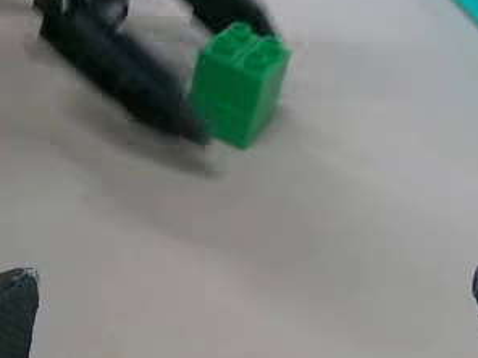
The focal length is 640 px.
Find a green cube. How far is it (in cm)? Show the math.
Position in the image: (239, 76)
Opposite edges: (221, 138), (252, 31)
Apparent size = √((252 − 221)² + (138 − 31)²) = 111 px
Actual size ≈ 4.7 cm
Distance from the camera = focal length × actual size ÷ apparent size = 640 × 4.7 ÷ 111 = 27.1 cm
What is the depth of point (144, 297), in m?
0.211
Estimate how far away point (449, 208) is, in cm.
27.4
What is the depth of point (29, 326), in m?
0.100
